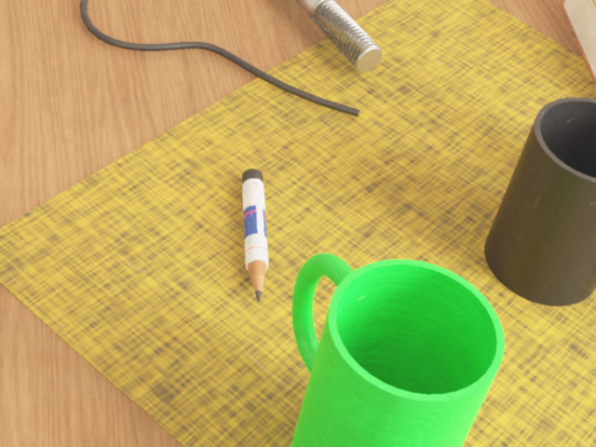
Question: How far away does the mug at <399, 346> sit from the point where this was shot?
A. 16.7 centimetres B. 83.6 centimetres C. 48.9 centimetres D. 28.6 centimetres
Answer: C

Question: Quick check: how far is the marker at <254, 228> from the bolt at <343, 33>?
A. 12.2 centimetres B. 17.5 centimetres
Answer: B

Question: In this picture, how far from the camera is the bolt at <343, 33>?
A. 69.8 centimetres B. 133.2 centimetres
Answer: A

